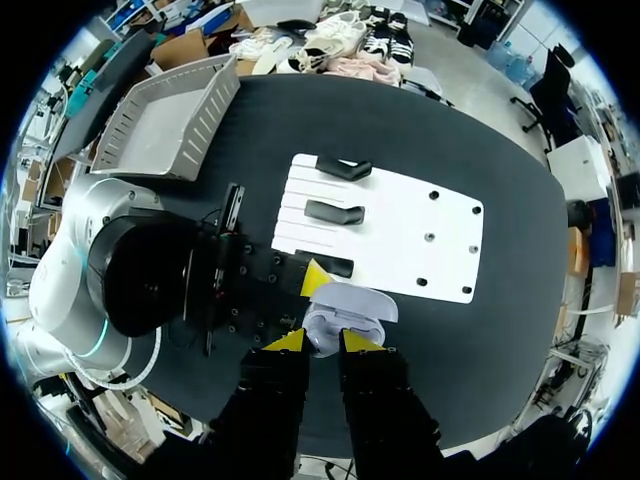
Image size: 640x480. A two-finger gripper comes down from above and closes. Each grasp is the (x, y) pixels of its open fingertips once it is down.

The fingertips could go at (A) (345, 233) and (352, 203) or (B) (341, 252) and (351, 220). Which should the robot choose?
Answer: A

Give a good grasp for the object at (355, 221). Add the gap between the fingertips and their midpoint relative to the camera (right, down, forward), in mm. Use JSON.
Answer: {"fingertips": [[299, 206], [368, 222]], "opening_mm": 88, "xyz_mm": [11, -46, 257]}

